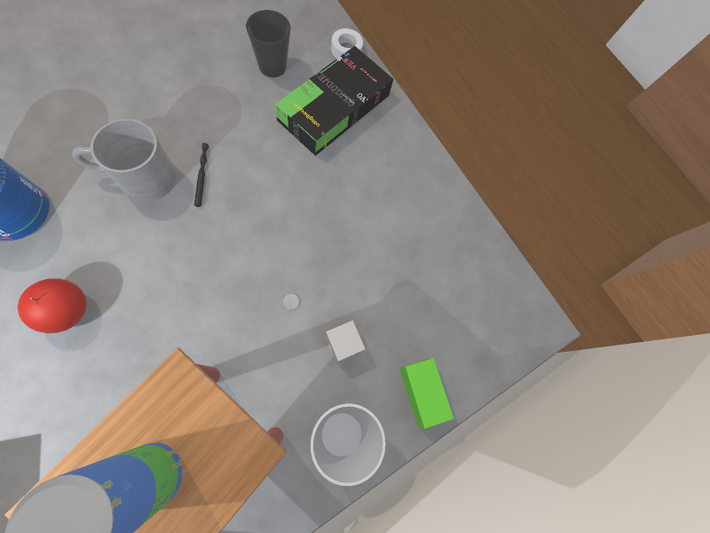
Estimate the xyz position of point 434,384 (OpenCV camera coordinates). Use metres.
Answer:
(0.102, 0.151, 0.493)

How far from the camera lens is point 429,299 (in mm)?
563

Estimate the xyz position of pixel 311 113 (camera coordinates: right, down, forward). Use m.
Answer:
(-0.066, -0.233, 0.586)

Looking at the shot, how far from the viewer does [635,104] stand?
61.41 inches

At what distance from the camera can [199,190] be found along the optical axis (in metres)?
0.559

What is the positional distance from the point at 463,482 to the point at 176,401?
12.35 inches

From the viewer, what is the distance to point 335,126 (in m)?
0.586

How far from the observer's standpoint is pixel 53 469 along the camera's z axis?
1.056 ft

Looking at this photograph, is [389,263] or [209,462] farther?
[389,263]

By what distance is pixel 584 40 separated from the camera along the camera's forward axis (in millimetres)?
1691

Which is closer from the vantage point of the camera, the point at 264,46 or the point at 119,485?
the point at 119,485

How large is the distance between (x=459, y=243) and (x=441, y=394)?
0.757 feet

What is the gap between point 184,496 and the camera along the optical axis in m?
0.327

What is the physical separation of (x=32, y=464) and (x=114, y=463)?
311mm

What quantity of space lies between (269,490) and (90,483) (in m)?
0.300

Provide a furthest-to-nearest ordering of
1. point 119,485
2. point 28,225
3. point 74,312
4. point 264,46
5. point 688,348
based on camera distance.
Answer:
point 264,46
point 28,225
point 74,312
point 688,348
point 119,485

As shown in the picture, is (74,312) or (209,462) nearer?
(209,462)

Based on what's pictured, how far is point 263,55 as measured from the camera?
0.595m

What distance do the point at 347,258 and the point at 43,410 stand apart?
422 millimetres

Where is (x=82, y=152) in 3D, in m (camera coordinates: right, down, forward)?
(-0.350, -0.147, 0.494)

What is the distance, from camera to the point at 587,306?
1.315 m

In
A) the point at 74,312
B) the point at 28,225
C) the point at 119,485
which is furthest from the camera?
the point at 28,225
